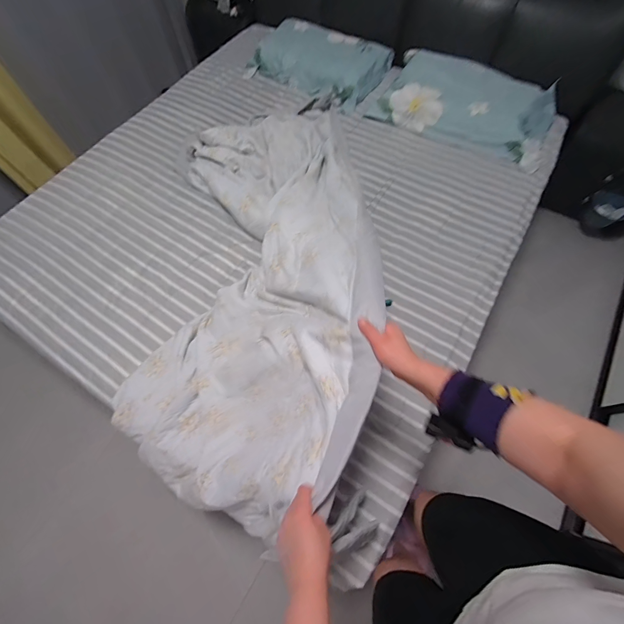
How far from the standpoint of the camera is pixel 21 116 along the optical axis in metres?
1.602

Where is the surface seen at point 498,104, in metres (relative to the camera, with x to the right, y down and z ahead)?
(0.786, -0.874, 1.320)

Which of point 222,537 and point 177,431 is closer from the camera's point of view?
point 177,431

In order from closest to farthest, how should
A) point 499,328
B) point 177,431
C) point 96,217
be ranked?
point 177,431
point 96,217
point 499,328

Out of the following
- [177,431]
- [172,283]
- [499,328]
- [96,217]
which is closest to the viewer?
[177,431]

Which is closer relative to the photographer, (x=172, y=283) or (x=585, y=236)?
(x=172, y=283)

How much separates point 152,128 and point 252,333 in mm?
1250

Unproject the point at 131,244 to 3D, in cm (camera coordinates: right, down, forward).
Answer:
(-67.4, -25.1, 117.1)

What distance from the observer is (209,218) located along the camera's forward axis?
1215 mm

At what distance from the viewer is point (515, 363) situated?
4.922 ft

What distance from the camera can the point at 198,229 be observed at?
1.192m

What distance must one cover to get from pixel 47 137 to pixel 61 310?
1.333 m

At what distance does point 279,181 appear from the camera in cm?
124.2

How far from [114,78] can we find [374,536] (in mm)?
2644

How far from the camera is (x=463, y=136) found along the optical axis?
1356 mm

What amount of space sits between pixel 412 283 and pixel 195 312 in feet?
2.423

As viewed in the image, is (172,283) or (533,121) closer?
(172,283)

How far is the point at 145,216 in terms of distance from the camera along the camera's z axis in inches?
48.48

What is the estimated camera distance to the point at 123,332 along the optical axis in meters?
1.017

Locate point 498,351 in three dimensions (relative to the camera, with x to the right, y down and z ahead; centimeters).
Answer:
(91.0, 19.1, 152.8)

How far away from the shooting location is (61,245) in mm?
1173

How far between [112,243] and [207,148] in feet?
1.739

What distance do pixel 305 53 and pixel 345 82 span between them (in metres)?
0.325
